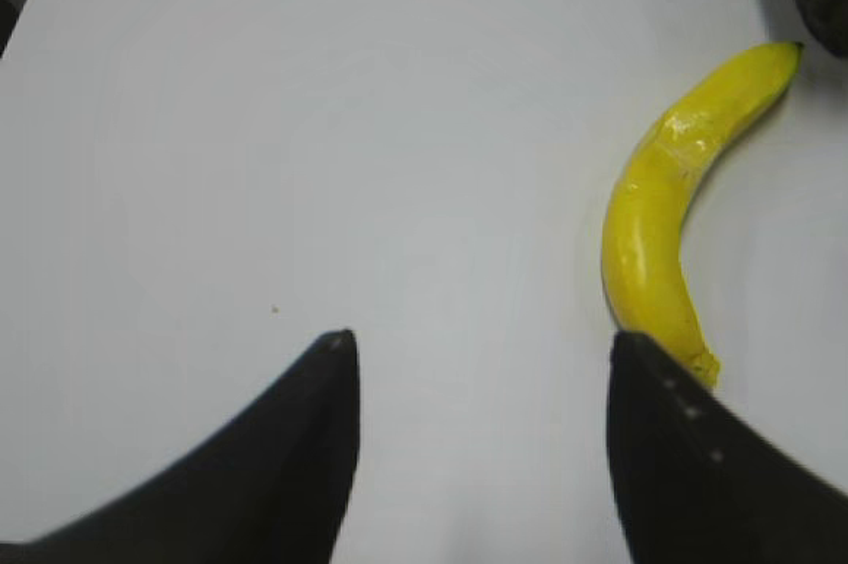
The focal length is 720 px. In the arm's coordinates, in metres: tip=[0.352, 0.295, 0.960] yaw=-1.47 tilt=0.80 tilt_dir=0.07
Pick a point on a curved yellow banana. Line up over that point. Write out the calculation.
Curved yellow banana: at (645, 285)
Where the gripper would land: (458, 474)
Offset right in the image ≈ 0.076 m
Offset up in the image ≈ 0.073 m
Image right, in the arm's axes = (cos(yaw), sin(yaw)) = (cos(-1.47), sin(-1.47)) = (0.101, -0.995)
Image up, in the arm's axes = (-sin(yaw), cos(yaw)) = (0.995, 0.101)
Move = offset right × image right + offset up × image up = 0.076 × (0.101, -0.995) + 0.073 × (0.995, 0.101) = (0.080, -0.068) m
New position = tip + move = (0.352, 0.295) + (0.080, -0.068) = (0.432, 0.227) m
Length of the move = √(0.080² + (-0.068)²) = 0.105 m
Lined up before moving (within 0.02 m)? 0.105 ≥ 0.02, so no
